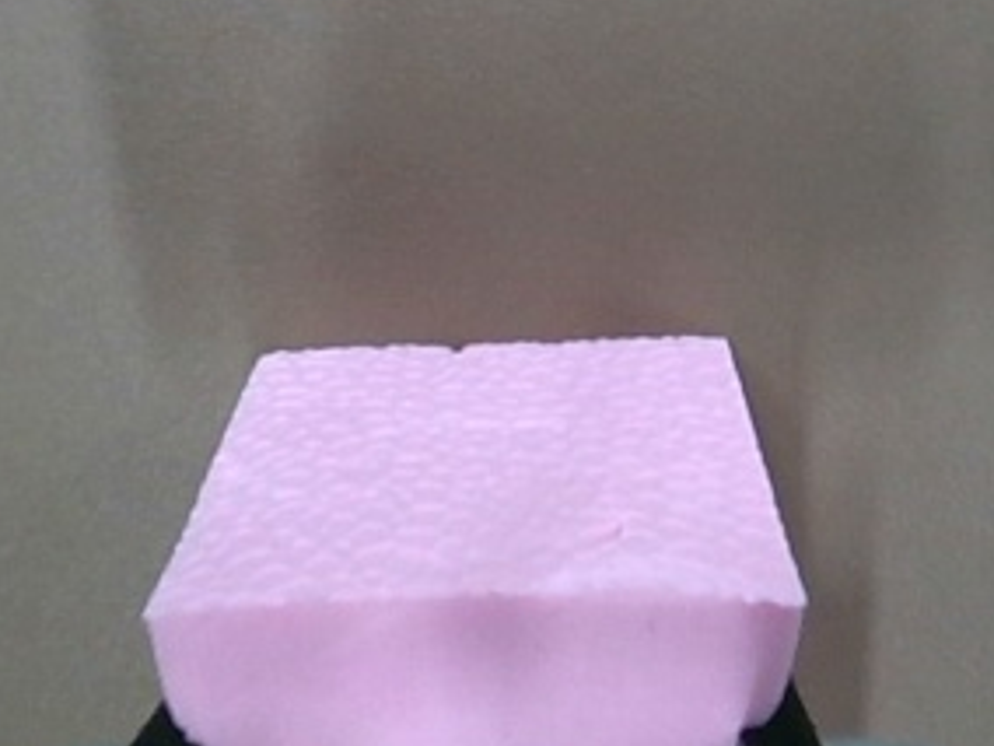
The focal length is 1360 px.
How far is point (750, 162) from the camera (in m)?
0.172
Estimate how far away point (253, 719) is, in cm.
12.2
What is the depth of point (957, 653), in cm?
18.8
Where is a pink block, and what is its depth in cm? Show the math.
Location: (477, 604)
Edges: (162, 674), (785, 674)
Size in the image = 785 − 162 = 623 px
Real size ≈ 5.6 cm
Depth = focal length × real size ÷ size in the image = 1360 × 5.6 ÷ 623 = 12.2 cm
